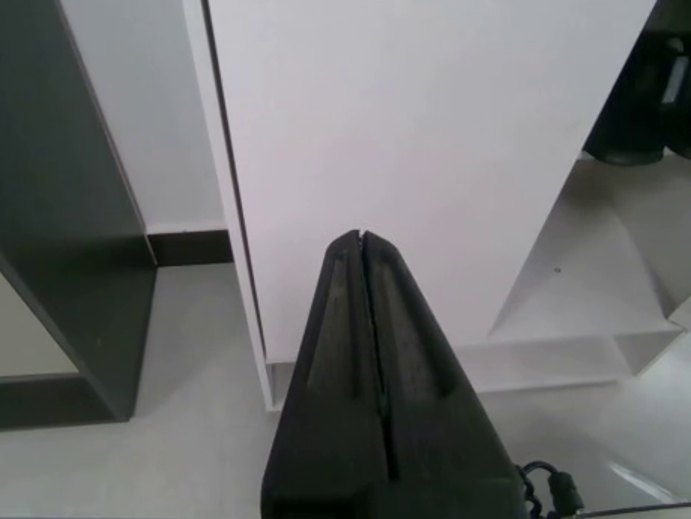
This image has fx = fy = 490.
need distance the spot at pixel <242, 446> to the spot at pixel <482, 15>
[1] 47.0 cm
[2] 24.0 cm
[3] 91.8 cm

[1]

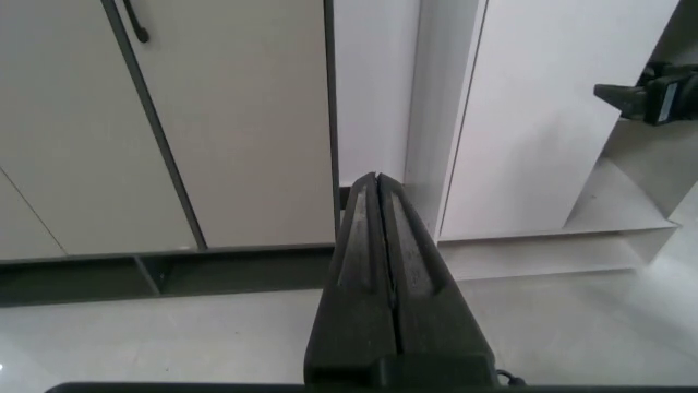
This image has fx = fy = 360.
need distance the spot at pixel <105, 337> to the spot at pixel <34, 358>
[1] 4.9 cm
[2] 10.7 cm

[2]

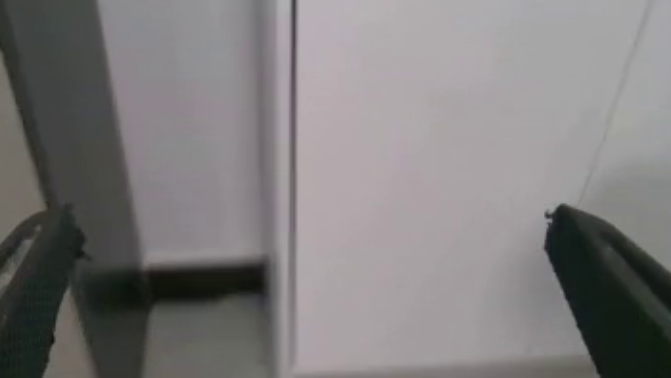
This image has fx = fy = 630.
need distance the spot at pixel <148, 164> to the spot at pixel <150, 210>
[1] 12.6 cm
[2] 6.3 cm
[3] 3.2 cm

[2]

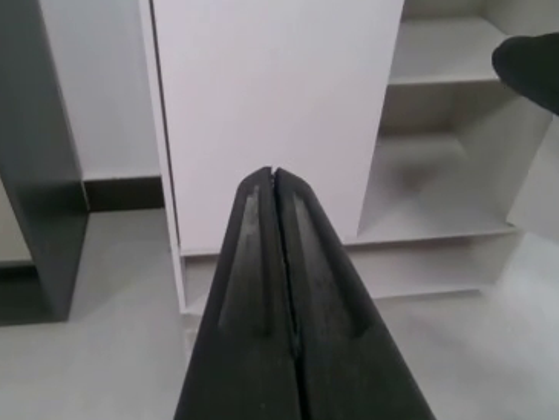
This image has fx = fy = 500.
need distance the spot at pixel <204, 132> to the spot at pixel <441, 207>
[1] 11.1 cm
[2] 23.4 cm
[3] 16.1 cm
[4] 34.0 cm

[4]

